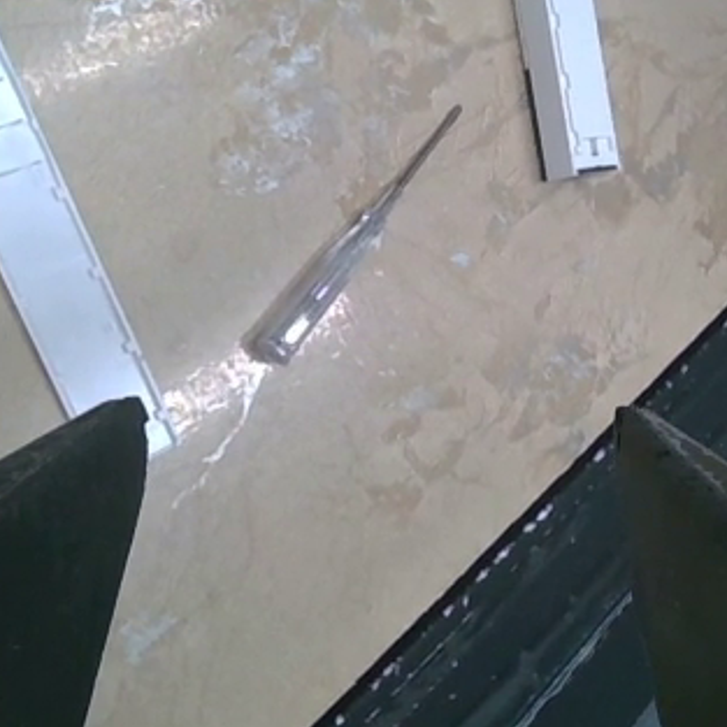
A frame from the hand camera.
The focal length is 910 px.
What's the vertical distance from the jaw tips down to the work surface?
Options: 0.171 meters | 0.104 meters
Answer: 0.171 meters
